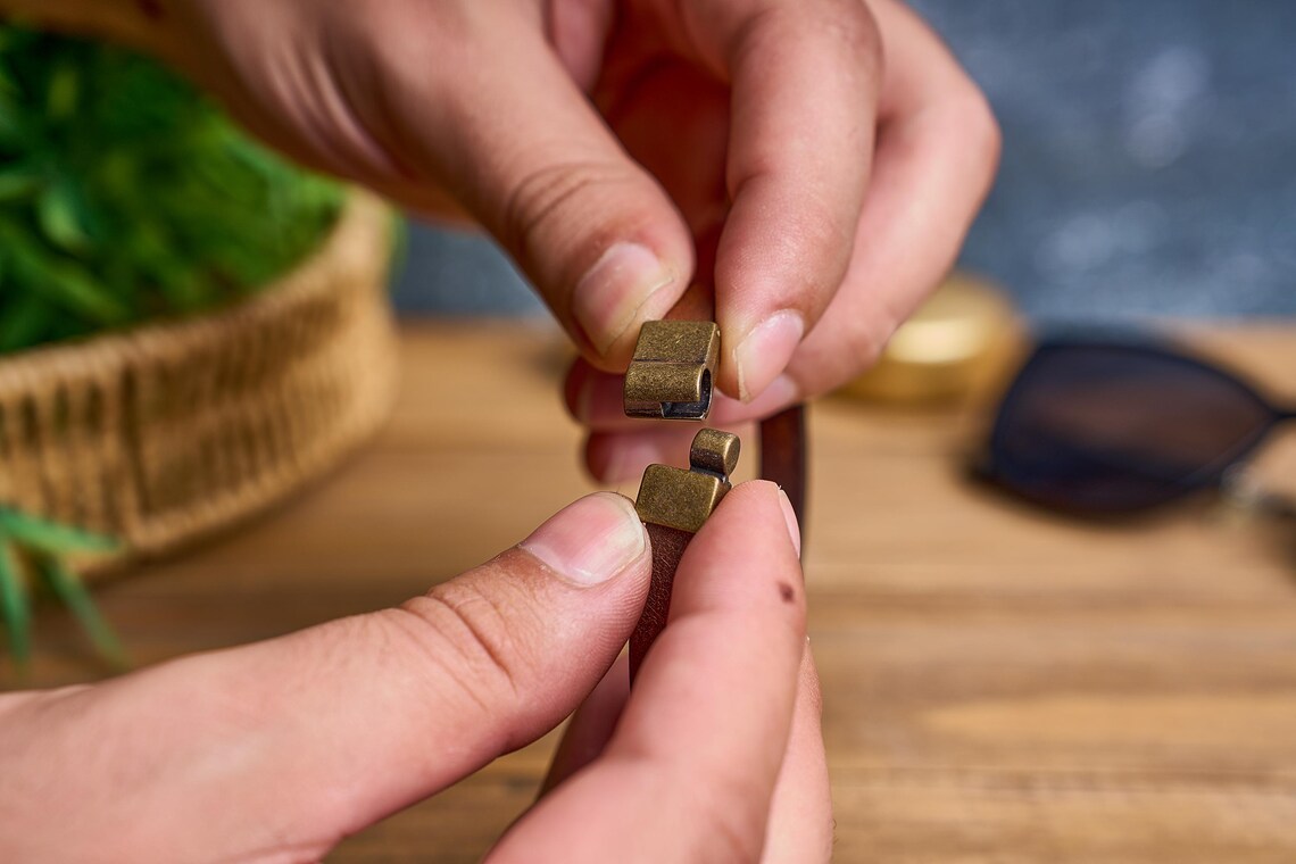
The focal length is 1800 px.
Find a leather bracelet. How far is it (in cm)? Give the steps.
Location: (711, 456)
Endpoints: (632, 679), (708, 322)
Size in pixels = √((708 - 632)² + (679 - 322)²) = 365 px
True size ≈ 4.8 cm
Distance = focal length · true size / size in pixels = 1800 · 4.8 / 365 = 23.7 cm
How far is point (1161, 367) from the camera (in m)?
0.43
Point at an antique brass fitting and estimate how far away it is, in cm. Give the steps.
Location: (690, 484)
Endpoints: (645, 521), (738, 439)
Size in pixels = √((738 - 645)² + (521 - 439)²) = 124 px
True size ≈ 1.6 cm
Distance = focal length · true size / size in pixels = 1800 · 1.6 / 124 = 23.2 cm
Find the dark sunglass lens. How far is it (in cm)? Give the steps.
Location: (1119, 428)
Endpoints: (991, 440), (1271, 415)
Size in pixels = √((1271 - 991)² + (440 - 415)²) = 281 px
True size ≈ 6.4 cm
Distance = focal length · true size / size in pixels = 1800 · 6.4 / 281 = 41.0 cm
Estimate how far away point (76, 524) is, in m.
0.34
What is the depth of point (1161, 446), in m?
0.41
